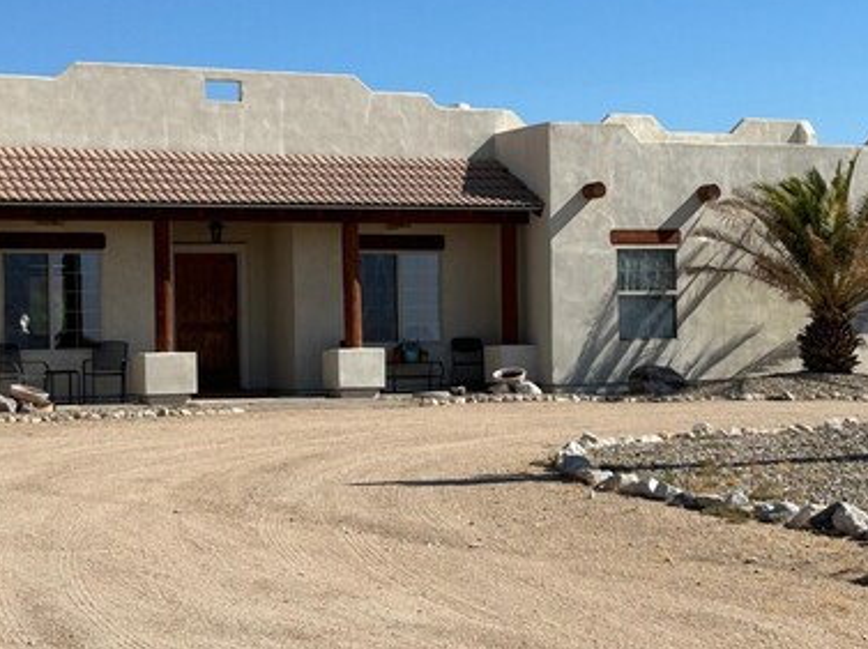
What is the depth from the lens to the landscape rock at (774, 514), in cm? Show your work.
Opposite edges: (753, 510), (799, 511)
Actual size across the view ≈ 32.6 cm
Size in the image = sqrt((799 - 753)^2 + (511 - 510)^2) = 46 px
Focal length ≈ 1700 px
Depth = focal length * actual size / size in the image = 1700 * 32.6 / 46 = 1204.8 cm
